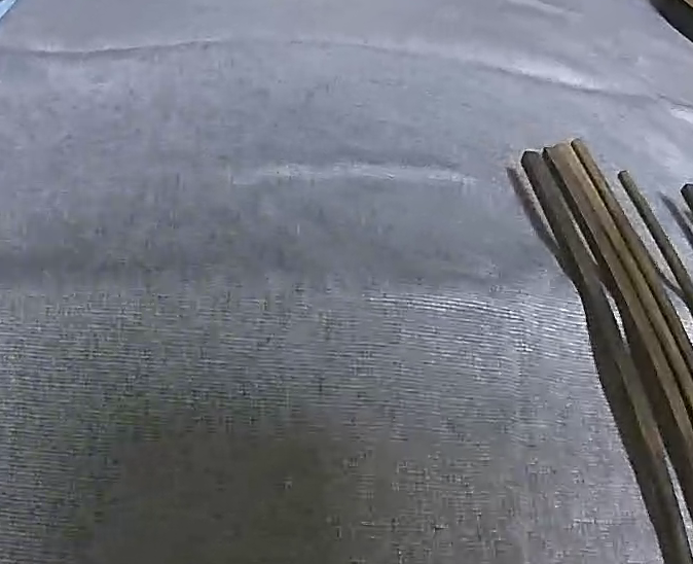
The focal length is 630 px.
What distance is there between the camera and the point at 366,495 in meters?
0.150

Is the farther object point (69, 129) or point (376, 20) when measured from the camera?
point (376, 20)

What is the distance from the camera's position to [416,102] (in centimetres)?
27.5

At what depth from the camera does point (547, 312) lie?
0.653 feet

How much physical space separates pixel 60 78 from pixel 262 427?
208 millimetres

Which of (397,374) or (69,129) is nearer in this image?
(397,374)

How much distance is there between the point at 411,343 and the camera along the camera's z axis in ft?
0.602

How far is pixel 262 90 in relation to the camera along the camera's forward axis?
0.268 meters

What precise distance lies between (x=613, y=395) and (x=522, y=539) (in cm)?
5.9

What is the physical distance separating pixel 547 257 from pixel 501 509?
99 millimetres

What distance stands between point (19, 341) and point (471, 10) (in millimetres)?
318

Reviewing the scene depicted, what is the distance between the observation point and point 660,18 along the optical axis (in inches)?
17.57

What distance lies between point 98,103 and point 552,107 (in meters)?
0.208

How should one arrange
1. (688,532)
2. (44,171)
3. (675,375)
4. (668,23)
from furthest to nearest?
(668,23) → (44,171) → (675,375) → (688,532)

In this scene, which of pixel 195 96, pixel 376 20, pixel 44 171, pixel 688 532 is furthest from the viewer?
pixel 376 20

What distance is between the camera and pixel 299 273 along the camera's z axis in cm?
19.7

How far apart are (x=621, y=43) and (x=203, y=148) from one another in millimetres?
296

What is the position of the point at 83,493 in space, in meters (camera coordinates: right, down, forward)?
(-0.066, 0.050, 0.141)

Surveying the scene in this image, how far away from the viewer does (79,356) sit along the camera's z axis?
168mm

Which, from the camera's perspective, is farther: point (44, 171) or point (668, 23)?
point (668, 23)

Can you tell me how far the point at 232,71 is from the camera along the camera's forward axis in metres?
0.278

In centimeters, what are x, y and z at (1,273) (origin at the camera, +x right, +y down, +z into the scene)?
(-11.1, -0.8, 18.5)

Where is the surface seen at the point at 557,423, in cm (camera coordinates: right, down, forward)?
(6.1, 3.9, 17.2)
